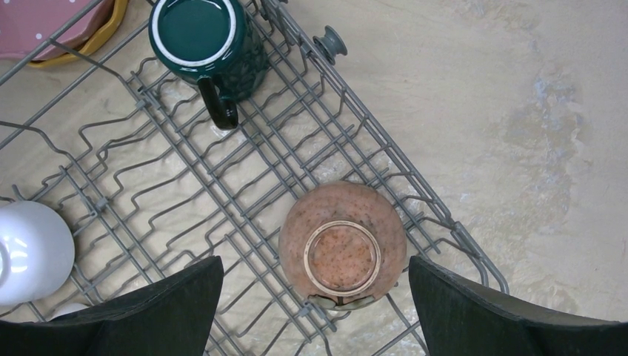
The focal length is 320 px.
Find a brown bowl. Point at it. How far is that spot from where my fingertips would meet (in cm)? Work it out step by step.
Where the fingertips would meet: pixel (314, 261), depth ≈ 14.6 cm
Brown bowl: pixel (343, 233), depth ≈ 27.6 cm
Ahead = object depth − fingertip depth = 27.6 − 14.6 = 13.0 cm
Right of the fingertips ≈ 2.3 cm
Down from the fingertips ≈ 0.8 cm
Straight-line distance = √(ahead² + right² + down²) = √(13.0² + 2.3² + 0.8²) = 13.2 cm
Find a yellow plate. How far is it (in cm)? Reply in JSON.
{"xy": [105, 31], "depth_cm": 34.0}
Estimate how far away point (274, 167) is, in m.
0.347
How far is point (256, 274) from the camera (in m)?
0.352
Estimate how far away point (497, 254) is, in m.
0.342
